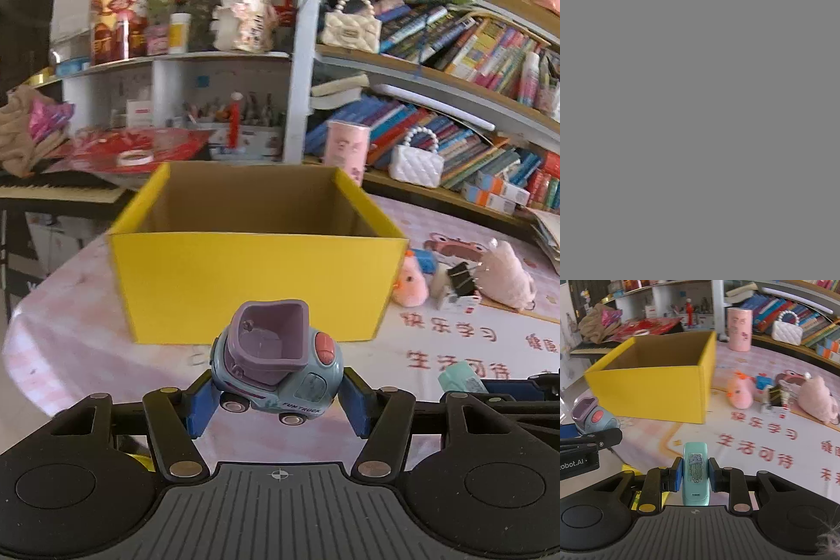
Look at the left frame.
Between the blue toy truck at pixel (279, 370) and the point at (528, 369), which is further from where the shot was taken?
the point at (528, 369)

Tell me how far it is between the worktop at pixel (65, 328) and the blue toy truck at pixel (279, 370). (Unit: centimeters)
28.4 centimeters

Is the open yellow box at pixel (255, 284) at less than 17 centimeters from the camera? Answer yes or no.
no

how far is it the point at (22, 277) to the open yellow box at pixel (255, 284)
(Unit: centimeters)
116.5 centimeters

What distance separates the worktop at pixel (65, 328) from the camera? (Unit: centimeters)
28.6 centimeters

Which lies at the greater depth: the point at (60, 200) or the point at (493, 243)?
the point at (60, 200)

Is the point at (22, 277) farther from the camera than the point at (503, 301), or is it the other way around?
the point at (22, 277)

